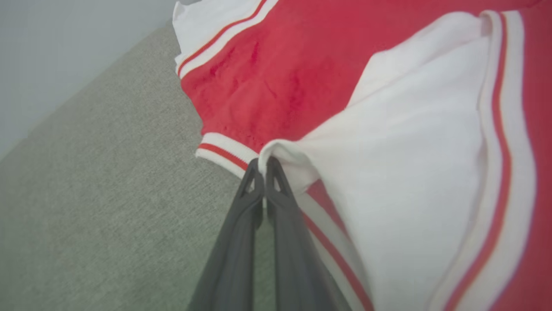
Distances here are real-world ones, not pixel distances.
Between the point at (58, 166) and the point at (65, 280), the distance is 10.7 centimeters.
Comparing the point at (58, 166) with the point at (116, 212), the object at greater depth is the point at (58, 166).
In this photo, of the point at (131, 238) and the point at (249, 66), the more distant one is the point at (249, 66).
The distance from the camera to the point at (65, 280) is 12.6 centimeters.
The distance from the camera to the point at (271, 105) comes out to 14.0 centimeters.
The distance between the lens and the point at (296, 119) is 13.9 centimeters.
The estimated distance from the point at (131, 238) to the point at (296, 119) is 12.6 centimeters.
